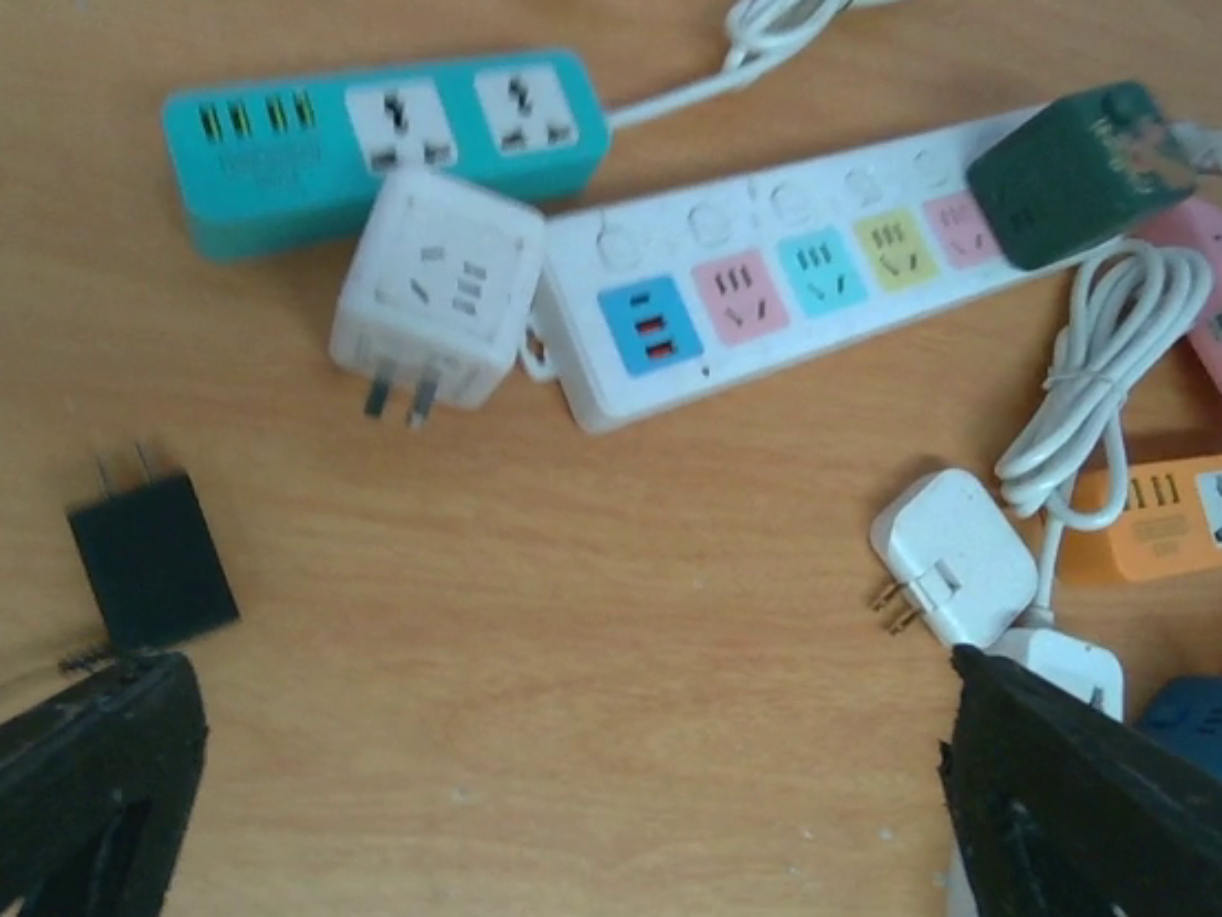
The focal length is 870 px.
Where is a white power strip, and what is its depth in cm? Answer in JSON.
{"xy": [686, 292], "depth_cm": 32.8}
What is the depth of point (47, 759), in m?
0.07
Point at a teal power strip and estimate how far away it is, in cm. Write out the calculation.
Position in the image: (283, 160)
Edges: (177, 179), (604, 118)
Apparent size = √((604 - 177)² + (179 - 118)²) = 431 px
Real size ≈ 15.7 cm
Depth = focal length × real size / apparent size = 870 × 15.7 / 431 = 31.7 cm
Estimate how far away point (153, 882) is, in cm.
8.6
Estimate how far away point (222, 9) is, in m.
0.33
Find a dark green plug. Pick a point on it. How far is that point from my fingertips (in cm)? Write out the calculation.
Where the fingertips would meet: at (569, 702), depth ≈ 9.5 cm
Dark green plug: at (1092, 164), depth ≈ 34.2 cm
Ahead = object depth - fingertip depth = 34.2 - 9.5 = 24.7 cm
Right of the fingertips ≈ 21.1 cm
Down from the fingertips ≈ -12.6 cm
Straight-line distance = √(ahead² + right² + down²) = √(24.7² + 21.1² + (-12.6)²) = 34.8 cm
